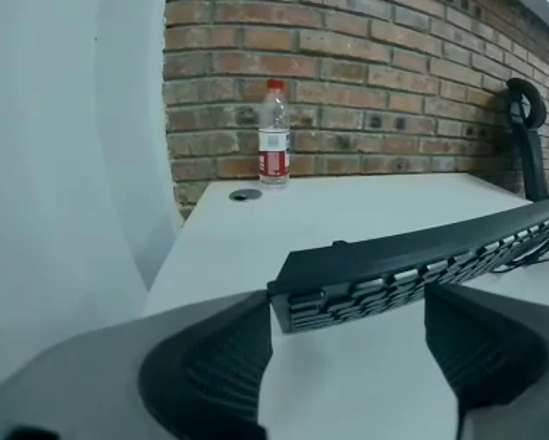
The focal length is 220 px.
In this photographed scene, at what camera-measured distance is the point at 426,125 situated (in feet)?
1.588

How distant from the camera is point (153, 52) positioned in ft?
1.250

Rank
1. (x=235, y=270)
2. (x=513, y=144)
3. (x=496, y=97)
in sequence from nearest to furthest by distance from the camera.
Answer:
1. (x=235, y=270)
2. (x=496, y=97)
3. (x=513, y=144)

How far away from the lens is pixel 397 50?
39.4 centimetres

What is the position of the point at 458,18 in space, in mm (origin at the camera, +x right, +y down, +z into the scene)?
(485, -578, 325)

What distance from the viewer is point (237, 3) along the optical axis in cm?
35.8

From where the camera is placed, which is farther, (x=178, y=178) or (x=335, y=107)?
(x=178, y=178)

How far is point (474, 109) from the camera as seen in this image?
0.454 metres

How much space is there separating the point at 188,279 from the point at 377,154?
1.673 feet

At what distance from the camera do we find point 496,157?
1.752 feet

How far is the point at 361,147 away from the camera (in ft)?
1.681

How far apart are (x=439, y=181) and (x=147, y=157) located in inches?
28.11

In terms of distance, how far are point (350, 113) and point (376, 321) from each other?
0.466m

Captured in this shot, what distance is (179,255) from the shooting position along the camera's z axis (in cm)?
29.7

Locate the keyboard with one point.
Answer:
(441,254)

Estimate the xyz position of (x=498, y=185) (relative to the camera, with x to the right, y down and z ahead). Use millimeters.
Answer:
(880, -110, 591)

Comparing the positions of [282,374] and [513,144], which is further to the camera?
[513,144]

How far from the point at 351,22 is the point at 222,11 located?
0.962 feet
